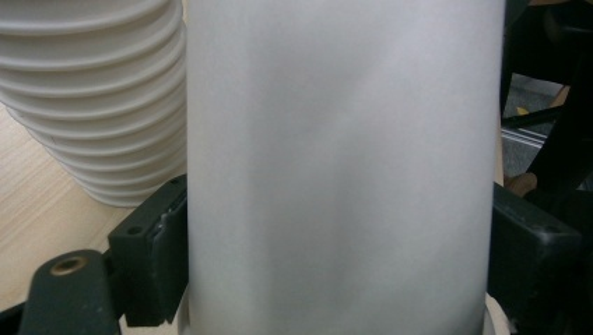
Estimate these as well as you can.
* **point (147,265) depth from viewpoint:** 66 millimetres.
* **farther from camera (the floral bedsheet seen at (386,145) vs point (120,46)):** Not visible.
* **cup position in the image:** (343,168)
